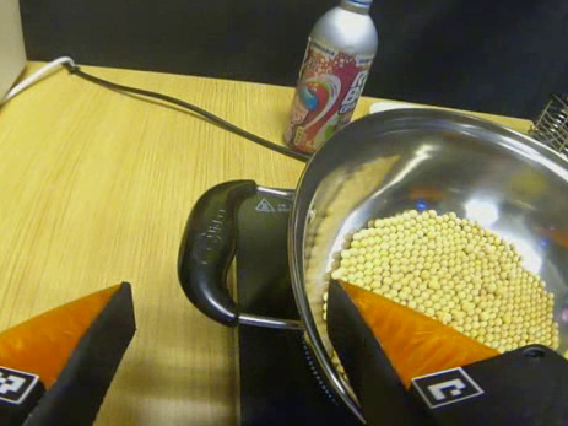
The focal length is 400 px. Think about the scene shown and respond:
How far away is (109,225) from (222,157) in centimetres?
12.6

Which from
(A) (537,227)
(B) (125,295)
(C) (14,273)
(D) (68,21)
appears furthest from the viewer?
(D) (68,21)

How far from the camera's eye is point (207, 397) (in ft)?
0.659

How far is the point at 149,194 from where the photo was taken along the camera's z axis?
0.297m

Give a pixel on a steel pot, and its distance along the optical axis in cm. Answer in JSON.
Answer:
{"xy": [481, 161], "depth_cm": 26.2}

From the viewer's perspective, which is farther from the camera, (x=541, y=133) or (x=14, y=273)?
(x=541, y=133)

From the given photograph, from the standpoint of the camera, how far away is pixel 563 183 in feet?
0.815

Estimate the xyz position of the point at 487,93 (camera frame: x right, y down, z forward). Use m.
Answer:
(0.389, -0.228, 0.635)

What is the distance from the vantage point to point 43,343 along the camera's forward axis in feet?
0.323

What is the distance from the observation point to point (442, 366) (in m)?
0.095

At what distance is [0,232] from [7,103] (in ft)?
0.624

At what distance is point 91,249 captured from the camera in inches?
9.81

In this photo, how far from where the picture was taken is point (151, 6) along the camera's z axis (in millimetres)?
444

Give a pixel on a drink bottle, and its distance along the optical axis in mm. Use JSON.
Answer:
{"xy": [335, 74], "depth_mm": 303}

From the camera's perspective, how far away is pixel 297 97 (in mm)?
341

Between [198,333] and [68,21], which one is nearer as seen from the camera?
[198,333]

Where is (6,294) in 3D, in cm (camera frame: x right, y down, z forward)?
(-17.4, 7.2, 20.6)

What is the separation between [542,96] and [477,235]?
59.2 centimetres

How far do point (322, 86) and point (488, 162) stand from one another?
6.14 inches
